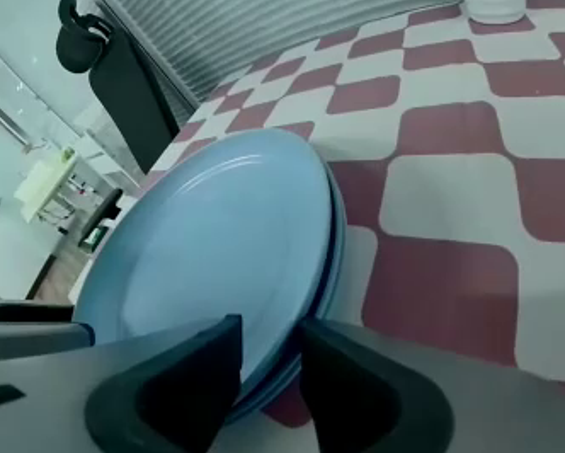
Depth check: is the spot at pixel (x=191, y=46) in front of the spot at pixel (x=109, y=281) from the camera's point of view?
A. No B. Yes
A
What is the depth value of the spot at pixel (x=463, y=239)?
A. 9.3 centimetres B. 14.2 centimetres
B
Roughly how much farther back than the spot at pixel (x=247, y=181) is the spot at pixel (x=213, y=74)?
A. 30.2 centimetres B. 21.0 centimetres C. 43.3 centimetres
C
